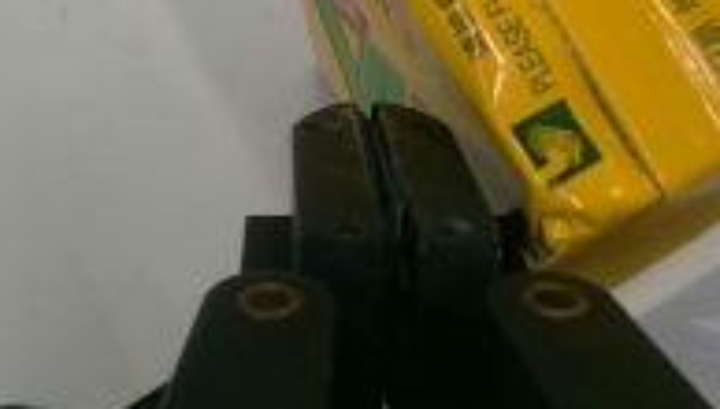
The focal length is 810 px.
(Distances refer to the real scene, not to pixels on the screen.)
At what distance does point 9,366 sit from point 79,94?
0.065 m

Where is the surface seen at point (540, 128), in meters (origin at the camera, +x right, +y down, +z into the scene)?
(0.017, -0.007, 0.077)

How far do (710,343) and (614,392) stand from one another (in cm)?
11.9

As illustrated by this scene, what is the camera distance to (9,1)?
19.5 centimetres

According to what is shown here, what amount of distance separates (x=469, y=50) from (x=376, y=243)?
0.068 feet

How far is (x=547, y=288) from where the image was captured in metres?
0.077

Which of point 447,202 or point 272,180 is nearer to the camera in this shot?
point 447,202

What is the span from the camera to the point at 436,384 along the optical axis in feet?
0.259

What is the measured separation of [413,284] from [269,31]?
4.96 inches

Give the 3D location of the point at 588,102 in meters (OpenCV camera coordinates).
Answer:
(0.021, -0.010, 0.076)

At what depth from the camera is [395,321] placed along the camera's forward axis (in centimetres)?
8.1

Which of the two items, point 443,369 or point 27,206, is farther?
point 27,206

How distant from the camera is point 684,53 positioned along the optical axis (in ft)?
0.248

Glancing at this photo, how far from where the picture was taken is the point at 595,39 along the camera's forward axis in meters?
0.076

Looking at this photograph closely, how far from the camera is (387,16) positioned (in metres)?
0.076

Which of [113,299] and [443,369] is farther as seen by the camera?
[113,299]

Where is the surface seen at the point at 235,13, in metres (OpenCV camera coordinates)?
(-0.030, -0.046, 0.190)

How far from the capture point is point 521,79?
0.077m

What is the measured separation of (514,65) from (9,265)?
148mm

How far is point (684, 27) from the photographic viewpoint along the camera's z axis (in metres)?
0.076
